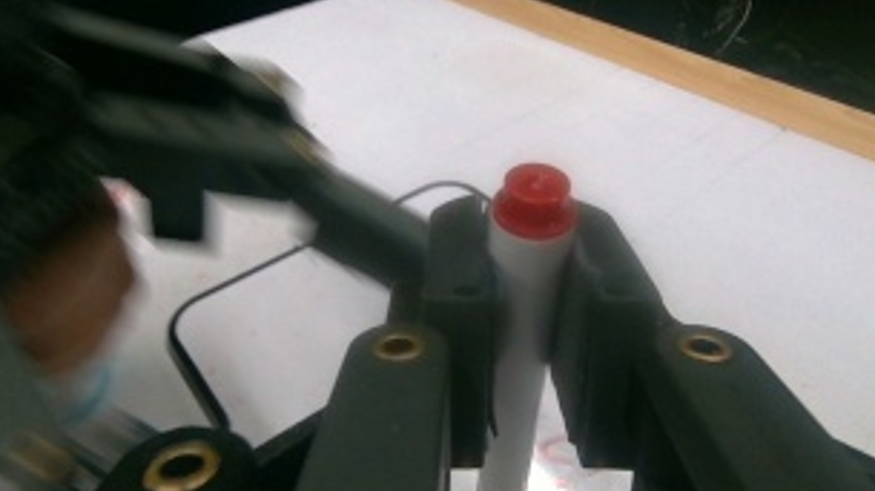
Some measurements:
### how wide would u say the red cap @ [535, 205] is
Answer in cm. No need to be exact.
That'd be about 1 cm.

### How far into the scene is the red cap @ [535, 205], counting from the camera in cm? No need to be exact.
Looks like 8 cm.

